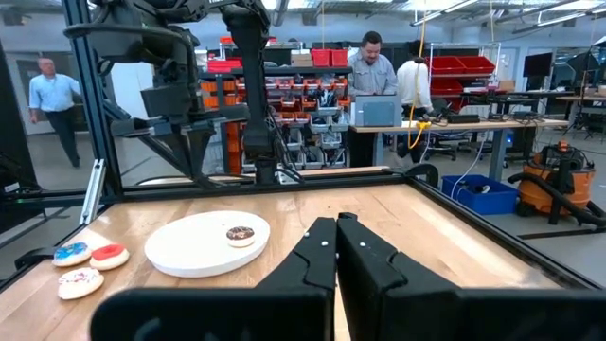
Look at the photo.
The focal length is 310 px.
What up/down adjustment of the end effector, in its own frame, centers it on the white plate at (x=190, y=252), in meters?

0.229 down

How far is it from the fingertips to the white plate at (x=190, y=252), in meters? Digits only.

0.424

